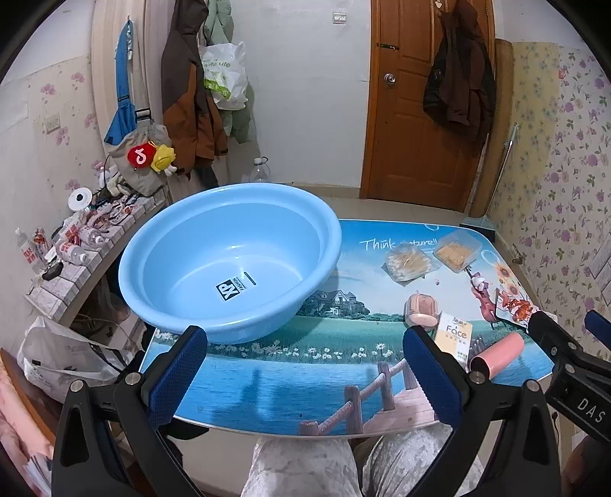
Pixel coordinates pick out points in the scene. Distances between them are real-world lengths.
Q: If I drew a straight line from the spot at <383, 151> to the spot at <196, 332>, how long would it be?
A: 1638 mm or so.
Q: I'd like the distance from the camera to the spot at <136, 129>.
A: It's about 658 mm away.
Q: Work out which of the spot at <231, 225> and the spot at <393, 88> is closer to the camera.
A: It looks like the spot at <231, 225> is nearer.
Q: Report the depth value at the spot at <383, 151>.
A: Estimated at 1420 mm.
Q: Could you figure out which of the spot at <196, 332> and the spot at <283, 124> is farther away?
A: The spot at <283, 124>, I'd say.
